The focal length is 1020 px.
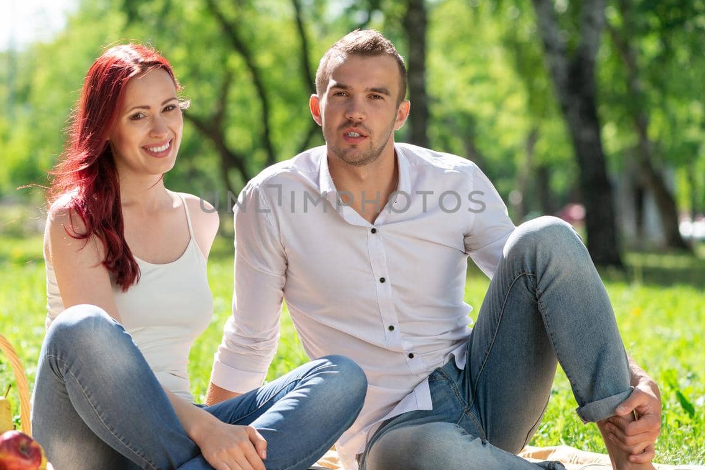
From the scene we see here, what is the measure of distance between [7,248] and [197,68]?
36.3 ft

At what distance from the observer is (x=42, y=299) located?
9.07 m

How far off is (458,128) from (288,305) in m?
37.4

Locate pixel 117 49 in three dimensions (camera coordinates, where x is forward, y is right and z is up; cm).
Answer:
(391, -91, 71)

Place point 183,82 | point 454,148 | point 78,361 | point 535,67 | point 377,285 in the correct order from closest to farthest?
point 78,361
point 377,285
point 535,67
point 183,82
point 454,148

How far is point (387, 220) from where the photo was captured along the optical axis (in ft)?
12.9

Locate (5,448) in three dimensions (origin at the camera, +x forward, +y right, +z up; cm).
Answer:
(281, -95, -58)

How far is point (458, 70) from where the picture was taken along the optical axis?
33.4 meters

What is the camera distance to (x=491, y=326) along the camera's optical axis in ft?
12.4

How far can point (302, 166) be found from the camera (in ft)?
13.4

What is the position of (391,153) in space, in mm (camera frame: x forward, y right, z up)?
(4079, 157, 326)

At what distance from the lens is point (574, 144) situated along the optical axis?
1633cm

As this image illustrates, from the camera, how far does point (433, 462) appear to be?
11.5 ft

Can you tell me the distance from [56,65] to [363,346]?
36351 millimetres

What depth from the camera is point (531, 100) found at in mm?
24126

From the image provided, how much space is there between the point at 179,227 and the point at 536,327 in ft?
4.61

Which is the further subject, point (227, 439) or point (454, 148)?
point (454, 148)

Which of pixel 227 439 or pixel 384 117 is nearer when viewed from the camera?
pixel 227 439

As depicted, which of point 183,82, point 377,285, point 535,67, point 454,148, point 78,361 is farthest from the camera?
point 454,148

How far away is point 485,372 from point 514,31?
21.7 m

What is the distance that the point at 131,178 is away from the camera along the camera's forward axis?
3.96 meters

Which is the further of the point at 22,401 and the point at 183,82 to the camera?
the point at 183,82

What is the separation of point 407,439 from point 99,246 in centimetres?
128
